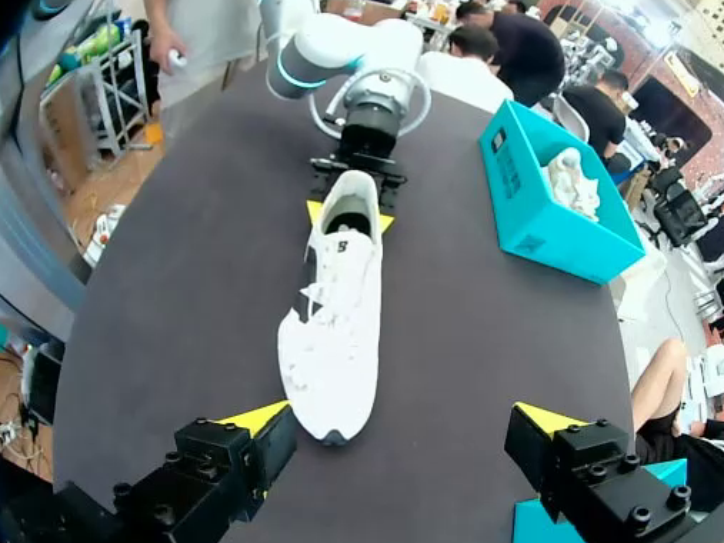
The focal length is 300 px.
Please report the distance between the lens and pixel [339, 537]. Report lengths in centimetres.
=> Roughly 22.9 centimetres
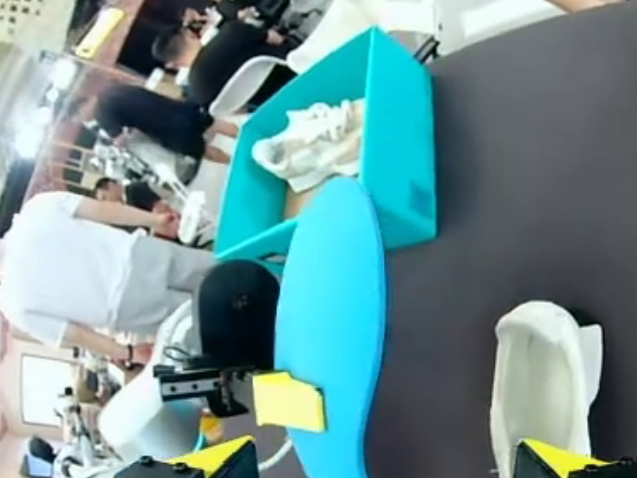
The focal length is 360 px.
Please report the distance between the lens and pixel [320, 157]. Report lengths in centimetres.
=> Roughly 58.5 centimetres
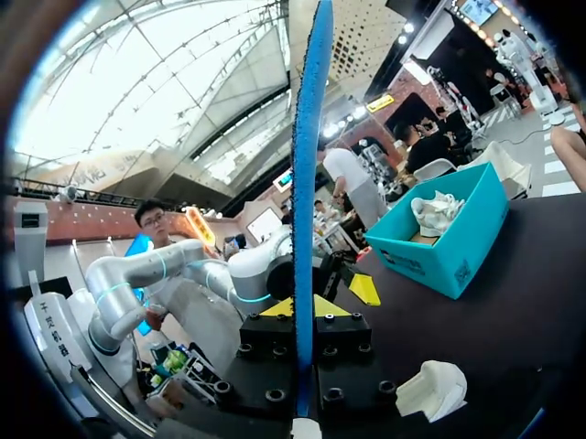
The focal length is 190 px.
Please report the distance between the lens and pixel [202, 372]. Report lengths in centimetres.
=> Roughly 135.9 centimetres
